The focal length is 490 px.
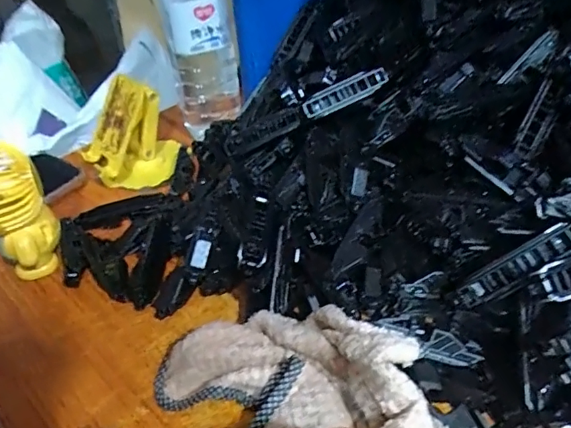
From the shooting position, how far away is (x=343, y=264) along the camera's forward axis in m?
0.33

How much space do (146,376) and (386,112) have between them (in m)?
0.25

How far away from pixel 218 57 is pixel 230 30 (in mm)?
29

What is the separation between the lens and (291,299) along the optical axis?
0.34m

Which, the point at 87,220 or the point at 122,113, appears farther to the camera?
the point at 122,113

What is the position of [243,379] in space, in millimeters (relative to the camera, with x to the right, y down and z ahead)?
(-25, 99, 293)

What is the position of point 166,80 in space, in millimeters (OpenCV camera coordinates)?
(-209, -235, 864)

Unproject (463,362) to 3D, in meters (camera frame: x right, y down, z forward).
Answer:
(0.109, 0.091, 0.298)

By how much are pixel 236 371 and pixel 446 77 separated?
0.825 ft

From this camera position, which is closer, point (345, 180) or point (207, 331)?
point (207, 331)

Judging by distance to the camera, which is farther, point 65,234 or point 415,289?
point 65,234

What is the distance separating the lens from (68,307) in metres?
0.37

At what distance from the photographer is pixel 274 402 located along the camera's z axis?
0.28 metres

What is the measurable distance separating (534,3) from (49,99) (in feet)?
2.55

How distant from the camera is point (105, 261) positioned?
0.40 m

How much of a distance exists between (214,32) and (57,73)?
674 mm

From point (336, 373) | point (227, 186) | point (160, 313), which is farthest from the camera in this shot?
point (227, 186)

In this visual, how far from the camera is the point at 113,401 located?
0.31 m

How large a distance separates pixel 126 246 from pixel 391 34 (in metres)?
0.29

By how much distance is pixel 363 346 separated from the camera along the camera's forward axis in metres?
0.27

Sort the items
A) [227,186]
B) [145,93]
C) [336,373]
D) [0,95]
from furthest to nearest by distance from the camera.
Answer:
[0,95] → [145,93] → [227,186] → [336,373]

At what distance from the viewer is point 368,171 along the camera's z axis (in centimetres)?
36.5

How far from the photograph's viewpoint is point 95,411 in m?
0.31
